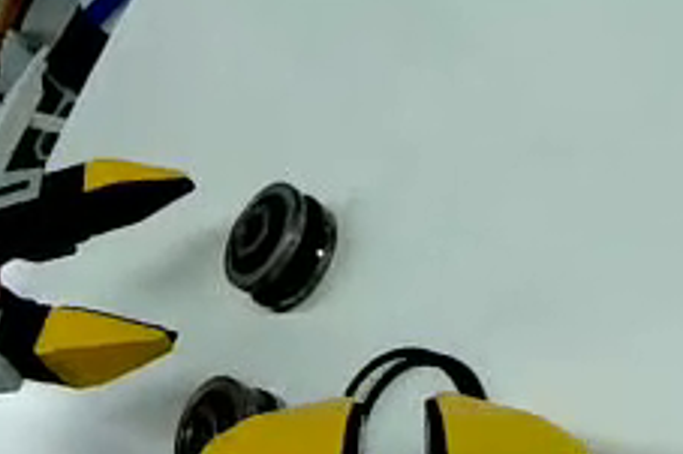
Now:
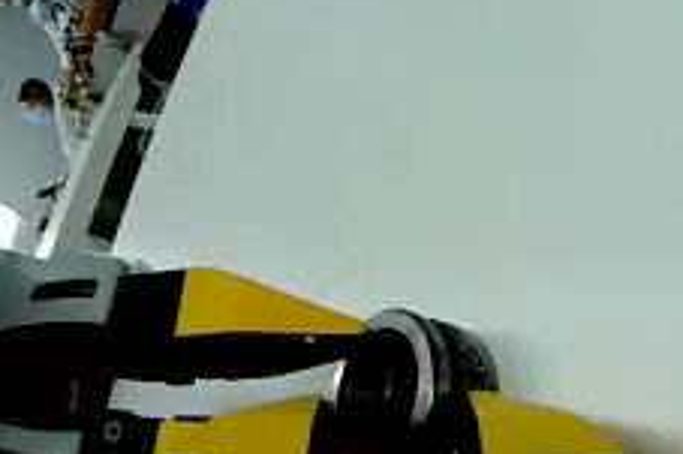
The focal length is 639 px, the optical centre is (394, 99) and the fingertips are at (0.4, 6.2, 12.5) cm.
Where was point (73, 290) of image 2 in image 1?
[12, 189]
